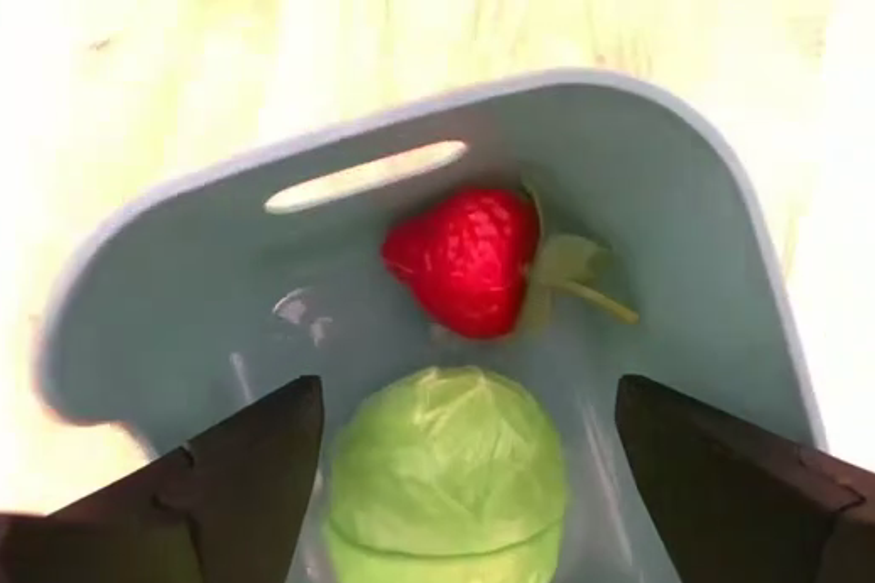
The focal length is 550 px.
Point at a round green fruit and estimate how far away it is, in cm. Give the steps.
Pixel: (446, 465)
Edges: (328, 487), (566, 487)
Span in the image = 566 - 328 = 238 px
Real span ≈ 4.4 cm
Depth = focal length · real span / span in the image = 550 · 4.4 / 238 = 10.2 cm
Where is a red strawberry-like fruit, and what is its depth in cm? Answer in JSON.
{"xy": [463, 261], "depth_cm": 10.8}
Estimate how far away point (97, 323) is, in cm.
8.2
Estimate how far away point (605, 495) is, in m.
0.137
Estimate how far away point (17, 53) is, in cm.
12.0
